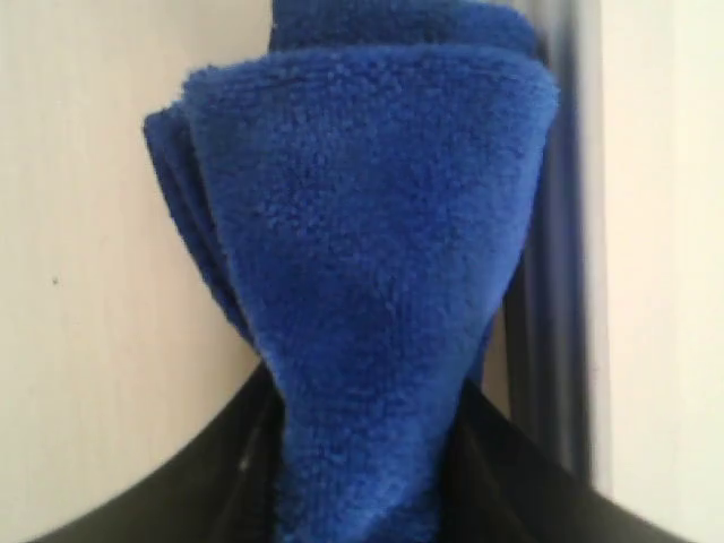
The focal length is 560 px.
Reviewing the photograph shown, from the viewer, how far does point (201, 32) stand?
12.0 cm

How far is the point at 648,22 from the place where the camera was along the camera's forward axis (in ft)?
0.435

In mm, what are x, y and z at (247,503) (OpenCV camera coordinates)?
(-14, 30, 67)

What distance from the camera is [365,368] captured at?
3.03 inches

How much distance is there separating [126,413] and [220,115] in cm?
8.1

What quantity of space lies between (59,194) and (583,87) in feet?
0.387

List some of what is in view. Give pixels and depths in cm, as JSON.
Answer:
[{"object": "cloth", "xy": [373, 227], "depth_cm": 7.5}]

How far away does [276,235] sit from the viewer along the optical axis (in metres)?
0.076

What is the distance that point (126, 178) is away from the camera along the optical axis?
12.1 centimetres

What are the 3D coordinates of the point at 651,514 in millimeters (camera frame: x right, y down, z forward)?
(74, 68, 144)

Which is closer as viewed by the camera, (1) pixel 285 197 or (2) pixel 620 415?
(1) pixel 285 197

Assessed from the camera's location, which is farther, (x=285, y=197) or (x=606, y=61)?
(x=606, y=61)

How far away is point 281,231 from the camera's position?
7.6cm

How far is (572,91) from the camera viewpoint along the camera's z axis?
0.420ft

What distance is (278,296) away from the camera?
3.06 inches

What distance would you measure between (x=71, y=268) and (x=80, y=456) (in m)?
0.042
